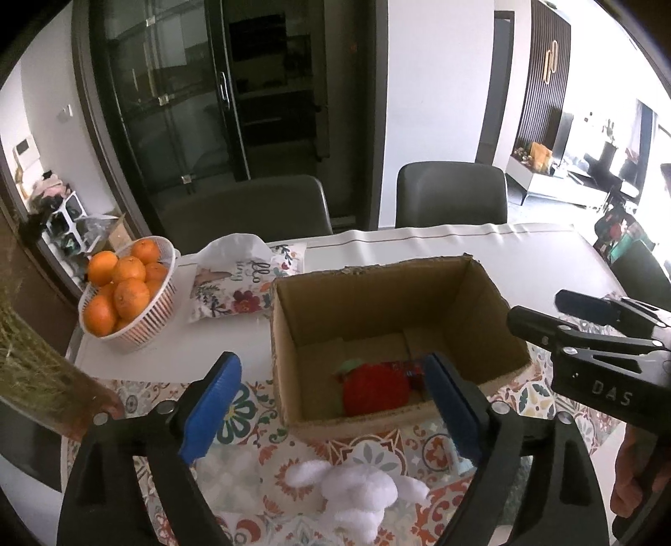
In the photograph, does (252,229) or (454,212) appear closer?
(252,229)

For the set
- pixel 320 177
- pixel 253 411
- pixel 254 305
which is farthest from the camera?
pixel 320 177

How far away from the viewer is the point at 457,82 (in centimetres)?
87.9

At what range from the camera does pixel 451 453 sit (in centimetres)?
25.7

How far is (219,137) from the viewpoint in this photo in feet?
3.588

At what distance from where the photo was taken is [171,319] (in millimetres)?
406

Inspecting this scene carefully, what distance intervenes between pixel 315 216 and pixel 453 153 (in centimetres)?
117.5

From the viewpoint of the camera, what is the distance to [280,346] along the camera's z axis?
226 millimetres

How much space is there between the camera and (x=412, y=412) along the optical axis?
174 millimetres

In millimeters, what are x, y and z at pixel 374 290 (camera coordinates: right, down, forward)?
(47, 5, 288)

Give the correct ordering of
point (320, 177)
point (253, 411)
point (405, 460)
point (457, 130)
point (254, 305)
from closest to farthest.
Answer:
point (405, 460) < point (253, 411) < point (254, 305) < point (457, 130) < point (320, 177)

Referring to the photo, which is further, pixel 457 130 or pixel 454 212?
pixel 457 130

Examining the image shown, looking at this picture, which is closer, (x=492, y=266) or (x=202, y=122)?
(x=492, y=266)

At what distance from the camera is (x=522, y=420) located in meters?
0.060

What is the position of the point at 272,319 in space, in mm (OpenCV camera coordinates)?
(-53, 30, 224)

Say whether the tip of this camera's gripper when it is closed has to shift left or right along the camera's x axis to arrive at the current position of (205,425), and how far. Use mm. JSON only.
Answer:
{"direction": "left", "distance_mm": 47}

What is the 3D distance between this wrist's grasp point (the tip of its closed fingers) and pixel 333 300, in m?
0.161

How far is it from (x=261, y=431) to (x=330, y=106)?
4.772ft

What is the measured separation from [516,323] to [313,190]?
44.9 centimetres

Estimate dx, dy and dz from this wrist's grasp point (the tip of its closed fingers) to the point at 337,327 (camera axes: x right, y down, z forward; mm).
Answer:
(7, 20, 205)

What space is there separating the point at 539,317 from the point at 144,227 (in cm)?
185.9

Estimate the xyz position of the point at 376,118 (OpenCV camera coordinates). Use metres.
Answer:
(0.212, -0.799, 1.037)

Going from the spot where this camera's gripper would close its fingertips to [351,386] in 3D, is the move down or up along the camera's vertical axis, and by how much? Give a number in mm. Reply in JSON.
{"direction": "down", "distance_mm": 78}

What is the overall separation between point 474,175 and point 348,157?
100.0 centimetres

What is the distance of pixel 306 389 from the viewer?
0.320 m

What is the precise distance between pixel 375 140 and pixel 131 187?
144.8cm

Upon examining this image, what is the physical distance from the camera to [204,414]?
0.259 feet
